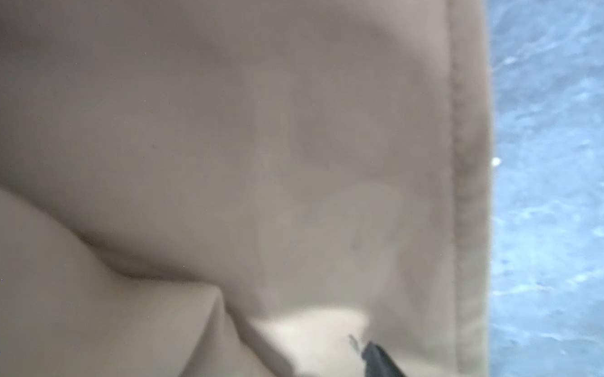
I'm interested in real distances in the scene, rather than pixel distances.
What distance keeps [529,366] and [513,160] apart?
0.08 metres

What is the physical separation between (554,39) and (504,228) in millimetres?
49

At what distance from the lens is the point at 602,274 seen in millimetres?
108

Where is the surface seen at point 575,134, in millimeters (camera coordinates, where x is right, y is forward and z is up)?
(73, 87, 14)

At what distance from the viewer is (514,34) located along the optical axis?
2.94 inches

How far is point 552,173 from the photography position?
0.298 feet

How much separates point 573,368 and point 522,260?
6.1 centimetres

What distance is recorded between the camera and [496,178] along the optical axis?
89 millimetres

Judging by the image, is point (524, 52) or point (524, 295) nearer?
point (524, 52)

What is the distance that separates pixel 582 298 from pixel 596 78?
7.2 centimetres

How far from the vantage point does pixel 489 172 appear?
0.289ft

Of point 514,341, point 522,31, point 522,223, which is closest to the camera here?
point 522,31

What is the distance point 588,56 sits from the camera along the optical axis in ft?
0.26

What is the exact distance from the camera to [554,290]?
109 mm

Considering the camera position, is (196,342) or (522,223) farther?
(522,223)

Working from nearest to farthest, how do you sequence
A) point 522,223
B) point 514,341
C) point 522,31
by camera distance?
point 522,31 → point 522,223 → point 514,341

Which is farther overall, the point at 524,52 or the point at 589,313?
the point at 589,313

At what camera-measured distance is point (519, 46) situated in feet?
0.25

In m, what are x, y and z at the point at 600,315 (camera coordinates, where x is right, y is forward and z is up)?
(0.105, 0.116, -0.042)

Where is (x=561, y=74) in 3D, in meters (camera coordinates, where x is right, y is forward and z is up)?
(0.064, 0.080, 0.027)

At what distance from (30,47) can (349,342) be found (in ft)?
0.38

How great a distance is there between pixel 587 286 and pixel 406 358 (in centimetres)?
6.5

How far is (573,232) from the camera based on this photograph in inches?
3.94
